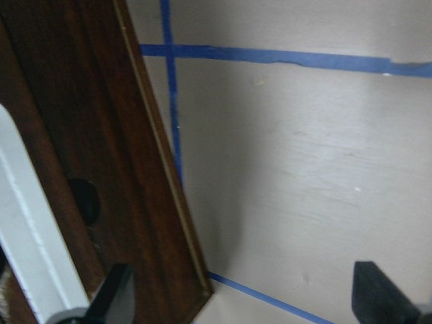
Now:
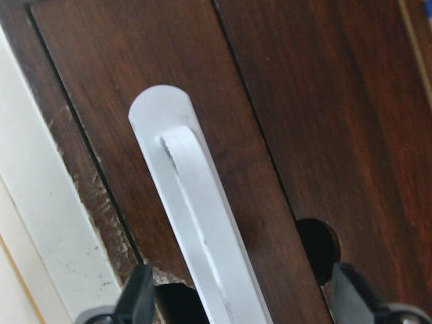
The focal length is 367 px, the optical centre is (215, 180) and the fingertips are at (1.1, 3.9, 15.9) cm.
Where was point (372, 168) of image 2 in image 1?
[116, 146]
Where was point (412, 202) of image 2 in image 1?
[140, 169]
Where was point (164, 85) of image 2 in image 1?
out of view
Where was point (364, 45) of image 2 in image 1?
[107, 64]
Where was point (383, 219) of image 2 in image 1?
[124, 179]
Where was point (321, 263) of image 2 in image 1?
[88, 210]
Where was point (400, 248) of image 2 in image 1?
[135, 198]
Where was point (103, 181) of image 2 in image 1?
out of view
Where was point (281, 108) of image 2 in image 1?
[54, 98]
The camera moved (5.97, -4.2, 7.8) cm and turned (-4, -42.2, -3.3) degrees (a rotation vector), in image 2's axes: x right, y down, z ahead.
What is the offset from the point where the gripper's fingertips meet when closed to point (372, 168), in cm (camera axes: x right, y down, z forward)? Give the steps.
Same point in image 1: (116, 146)
Lens distortion: small
With the camera's turn undone = (116, 146) rotated by (4, 42.2, 3.3) degrees = (407, 117)
Parallax in y = 117 - 168 = -51 px
Pixels from centre = 117 - 180 = -63 px
Depth = (focal length * move down - pixels from centre * move ahead) / parallax = (367 * (-4.2) - (-63) * 7.8) / (-51) = (-1541.4 - (-491.4)) / (-51) = -1050 / (-51) = 20.6 cm
Right of the camera = (x - centre x) * depth / focal length = (372 - 215) * 20.6 / 367 = 8.8 cm
Down from the camera = (y - centre y) * depth / focal length = (168 - 180) * 20.6 / 367 = -0.7 cm
Offset = (right, down, depth) - fingertips = (8.8, -0.7, 20.6) - (1.1, 3.9, 15.9) = (7.7, -4.6, 4.7) cm
Would the fingertips close on that exact spot? no
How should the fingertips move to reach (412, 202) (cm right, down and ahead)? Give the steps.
Same point in image 1: (140, 169)
Lens distortion: small
With the camera's turn undone = (140, 169) rotated by (4, 42.2, 3.3) degrees = (435, 143)
Parallax in y = 143 - 202 = -59 px
Pixels from centre = 143 - 180 = -37 px
Depth = (focal length * move down - pixels from centre * move ahead) / parallax = (367 * (-4.2) - (-37) * 7.8) / (-59) = (-1541.4 - (-288.6)) / (-59) = -1252.8 / (-59) = 21.2 cm
Right of the camera = (x - centre x) * depth / focal length = (412 - 215) * 21.2 / 367 = 11.4 cm
Down from the camera = (y - centre y) * depth / focal length = (202 - 180) * 21.2 / 367 = 1.3 cm
Offset = (right, down, depth) - fingertips = (11.4, 1.3, 21.2) - (1.1, 3.9, 15.9) = (10.3, -2.6, 5.3) cm
Would the fingertips close on that exact spot? no
